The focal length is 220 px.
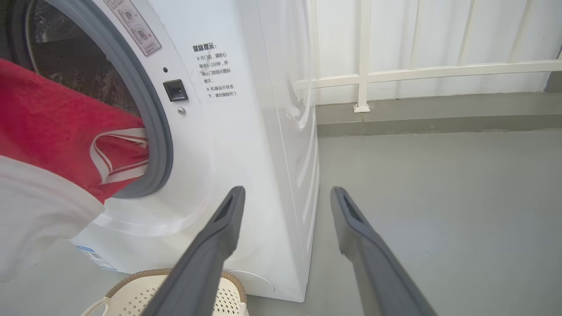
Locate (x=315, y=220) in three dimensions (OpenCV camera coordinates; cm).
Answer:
(10.1, 17.9, 60.4)

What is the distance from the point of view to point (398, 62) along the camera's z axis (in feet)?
2.857

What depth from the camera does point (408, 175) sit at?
0.689 meters

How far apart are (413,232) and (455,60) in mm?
740

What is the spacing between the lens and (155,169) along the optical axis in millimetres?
303

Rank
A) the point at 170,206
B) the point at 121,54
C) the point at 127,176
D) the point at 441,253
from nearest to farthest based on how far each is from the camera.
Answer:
the point at 121,54 → the point at 127,176 → the point at 170,206 → the point at 441,253

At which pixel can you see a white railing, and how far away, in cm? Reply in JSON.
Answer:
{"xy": [364, 74], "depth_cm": 87.6}

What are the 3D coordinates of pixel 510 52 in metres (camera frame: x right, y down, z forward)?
(0.867, -0.393, 0.751)

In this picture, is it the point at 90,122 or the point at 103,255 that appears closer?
the point at 90,122

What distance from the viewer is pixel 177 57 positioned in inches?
8.09

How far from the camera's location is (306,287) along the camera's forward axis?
1.498ft

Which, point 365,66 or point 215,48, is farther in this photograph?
point 365,66

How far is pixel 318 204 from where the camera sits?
65.6 cm

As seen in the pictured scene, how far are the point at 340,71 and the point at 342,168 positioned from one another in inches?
17.06

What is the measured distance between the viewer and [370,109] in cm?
96.3

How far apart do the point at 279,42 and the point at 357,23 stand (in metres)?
0.735

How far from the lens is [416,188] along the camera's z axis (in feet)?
2.089

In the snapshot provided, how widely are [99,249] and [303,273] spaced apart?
47.8 centimetres
